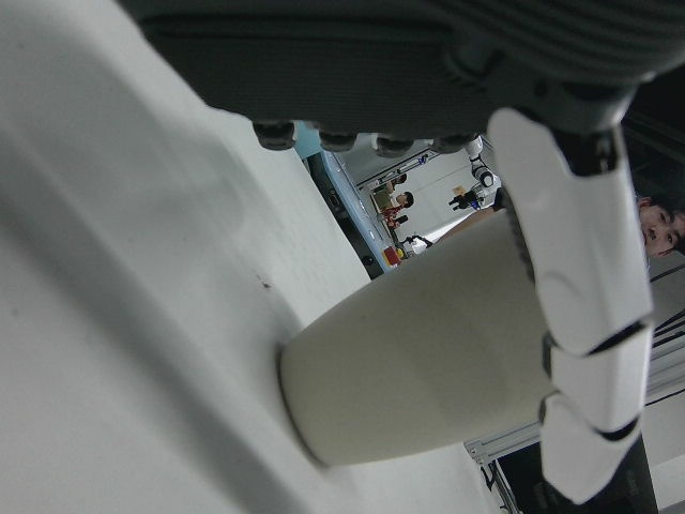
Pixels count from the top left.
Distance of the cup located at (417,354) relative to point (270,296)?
~8.6 centimetres.
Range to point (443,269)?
~17.3 centimetres.
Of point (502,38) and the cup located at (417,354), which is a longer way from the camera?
The cup located at (417,354).
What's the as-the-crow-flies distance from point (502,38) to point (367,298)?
~13.1 centimetres.
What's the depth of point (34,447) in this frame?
~8.1 centimetres.
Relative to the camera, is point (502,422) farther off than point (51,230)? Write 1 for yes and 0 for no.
1
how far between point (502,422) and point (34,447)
~13.9 centimetres.
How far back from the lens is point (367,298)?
~18.6 centimetres.
